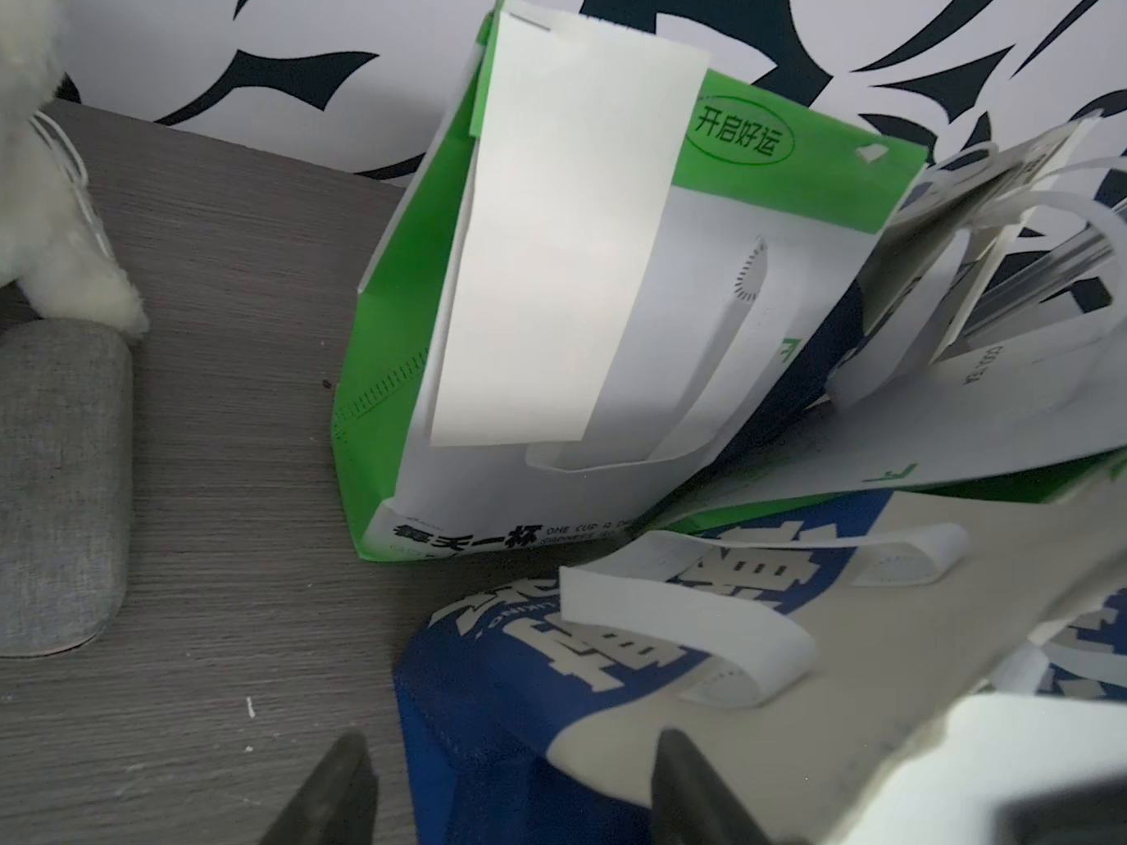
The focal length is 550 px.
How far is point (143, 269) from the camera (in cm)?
34.6
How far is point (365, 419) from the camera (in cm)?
26.1
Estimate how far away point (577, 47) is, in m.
0.144
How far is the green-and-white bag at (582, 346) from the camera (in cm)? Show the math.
True size ≈ 22.4 cm
Edge pixels: (485, 549), (717, 66)
Apparent size = sqrt((717 - 485)^2 + (549 - 66)^2) = 536 px
Distance from the camera = focal length * true size / apparent size = 550 * 22.4 / 536 = 23.0 cm
